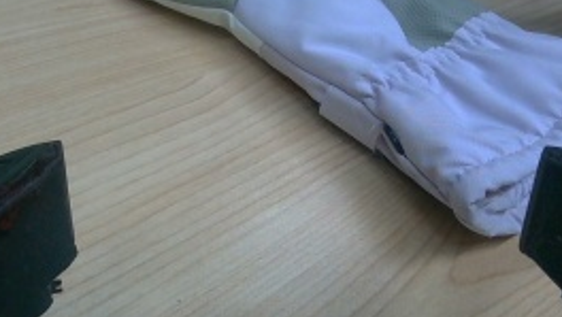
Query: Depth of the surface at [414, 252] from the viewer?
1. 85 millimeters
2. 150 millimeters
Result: 2
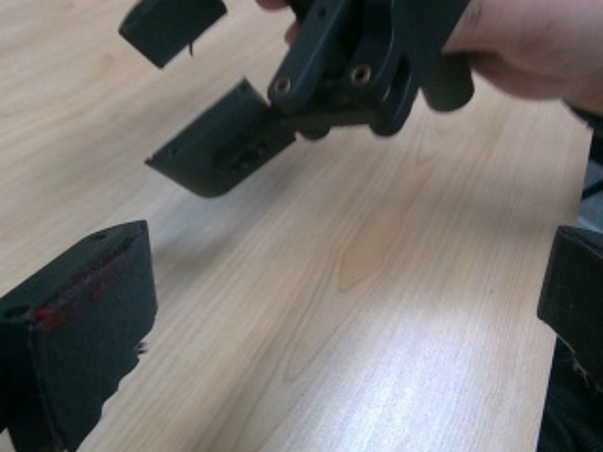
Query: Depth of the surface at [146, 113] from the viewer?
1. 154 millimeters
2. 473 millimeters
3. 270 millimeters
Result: 3
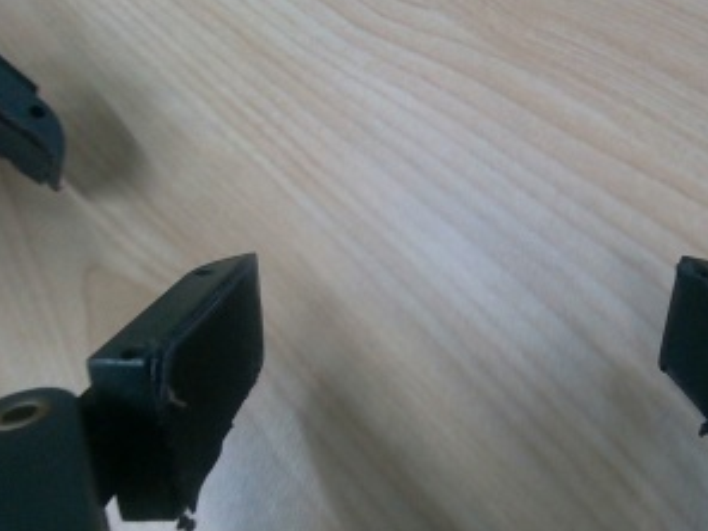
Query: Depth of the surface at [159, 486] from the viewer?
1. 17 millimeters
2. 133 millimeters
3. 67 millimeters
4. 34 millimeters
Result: 3
